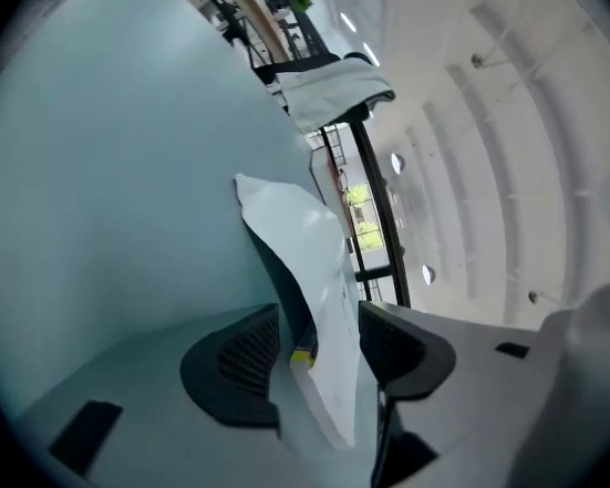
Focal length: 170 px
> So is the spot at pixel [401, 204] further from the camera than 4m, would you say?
yes
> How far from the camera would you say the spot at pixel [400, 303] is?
0.89m from the camera.
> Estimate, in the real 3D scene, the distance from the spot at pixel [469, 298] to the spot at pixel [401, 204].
Approximately 4.44m.
